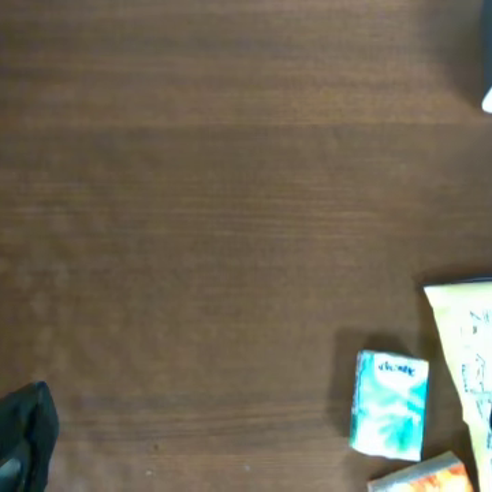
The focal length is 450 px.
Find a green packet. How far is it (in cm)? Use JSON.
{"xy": [387, 431], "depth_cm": 33.6}
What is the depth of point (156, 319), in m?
0.376
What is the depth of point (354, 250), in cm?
38.9
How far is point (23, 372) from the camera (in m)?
0.366
